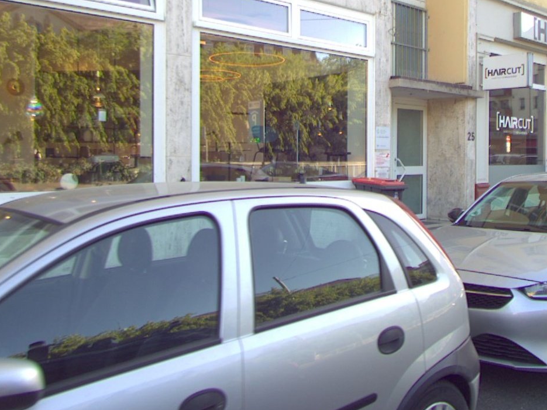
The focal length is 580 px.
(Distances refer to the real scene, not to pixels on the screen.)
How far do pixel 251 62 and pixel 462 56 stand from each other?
12.9 feet

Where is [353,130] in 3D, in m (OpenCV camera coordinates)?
(1.29, -1.16, 9.30)

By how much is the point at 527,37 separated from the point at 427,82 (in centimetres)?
397

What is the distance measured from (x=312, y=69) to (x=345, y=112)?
1.12 metres

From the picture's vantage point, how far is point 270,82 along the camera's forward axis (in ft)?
36.1

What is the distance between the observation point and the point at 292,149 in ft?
34.9

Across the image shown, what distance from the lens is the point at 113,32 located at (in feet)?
33.6

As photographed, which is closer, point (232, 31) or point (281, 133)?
point (232, 31)

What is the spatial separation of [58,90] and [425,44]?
34.1 feet

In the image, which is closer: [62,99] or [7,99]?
[7,99]

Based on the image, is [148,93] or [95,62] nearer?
[148,93]

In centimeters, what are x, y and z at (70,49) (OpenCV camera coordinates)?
(-521, -386, 1497)

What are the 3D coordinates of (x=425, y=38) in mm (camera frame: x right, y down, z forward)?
(2951, -3118, 10987)

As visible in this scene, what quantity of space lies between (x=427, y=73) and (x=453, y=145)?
56.8 inches

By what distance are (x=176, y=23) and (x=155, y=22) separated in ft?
0.82

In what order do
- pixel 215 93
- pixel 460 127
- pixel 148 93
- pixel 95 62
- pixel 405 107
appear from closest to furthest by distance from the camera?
pixel 148 93 → pixel 460 127 → pixel 405 107 → pixel 215 93 → pixel 95 62

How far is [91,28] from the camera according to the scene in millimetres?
9868

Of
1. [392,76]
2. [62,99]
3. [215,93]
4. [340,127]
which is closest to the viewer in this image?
[392,76]

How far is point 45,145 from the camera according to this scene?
11324mm

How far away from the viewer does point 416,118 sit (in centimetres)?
1138

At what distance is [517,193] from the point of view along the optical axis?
598cm

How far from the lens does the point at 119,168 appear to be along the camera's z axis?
7.06 meters

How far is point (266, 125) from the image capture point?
11170 millimetres
